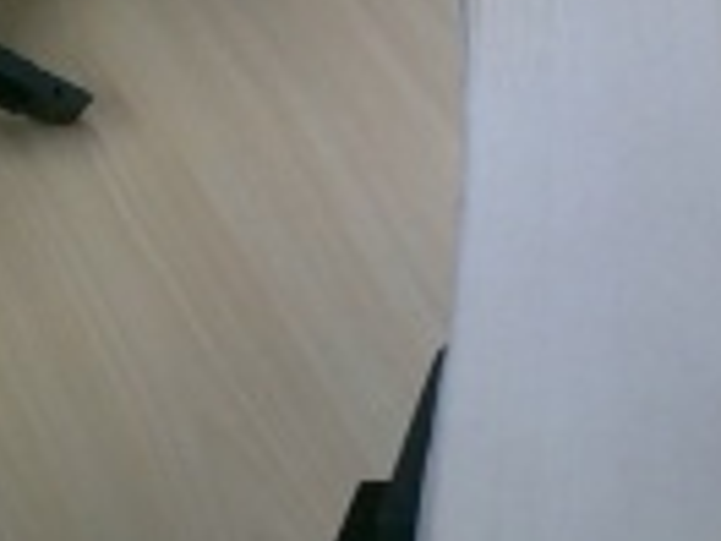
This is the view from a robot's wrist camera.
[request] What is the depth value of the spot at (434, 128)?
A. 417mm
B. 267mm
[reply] A
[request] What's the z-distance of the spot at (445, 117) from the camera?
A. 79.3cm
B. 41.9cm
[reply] B
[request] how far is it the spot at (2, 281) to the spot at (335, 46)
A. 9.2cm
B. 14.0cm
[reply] B
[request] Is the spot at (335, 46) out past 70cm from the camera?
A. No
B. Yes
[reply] A
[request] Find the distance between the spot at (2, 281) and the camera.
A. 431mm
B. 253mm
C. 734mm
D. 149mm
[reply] A
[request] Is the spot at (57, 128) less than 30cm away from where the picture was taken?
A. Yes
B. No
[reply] B
